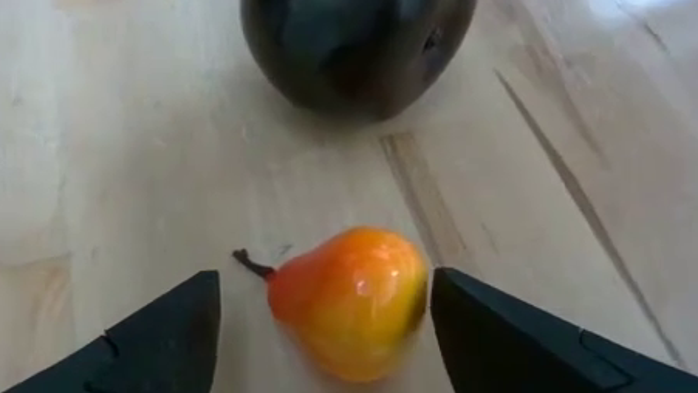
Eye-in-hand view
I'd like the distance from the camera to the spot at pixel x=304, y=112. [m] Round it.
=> About 0.15 m.
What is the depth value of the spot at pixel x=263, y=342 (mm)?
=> Roughly 115 mm from the viewpoint.
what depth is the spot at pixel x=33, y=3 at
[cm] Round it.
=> Depth: 17 cm.
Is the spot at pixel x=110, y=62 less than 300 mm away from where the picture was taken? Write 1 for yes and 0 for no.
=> 1
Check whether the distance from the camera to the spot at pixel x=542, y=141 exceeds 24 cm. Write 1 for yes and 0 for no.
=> 0
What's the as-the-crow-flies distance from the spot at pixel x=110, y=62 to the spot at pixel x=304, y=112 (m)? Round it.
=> ~0.07 m
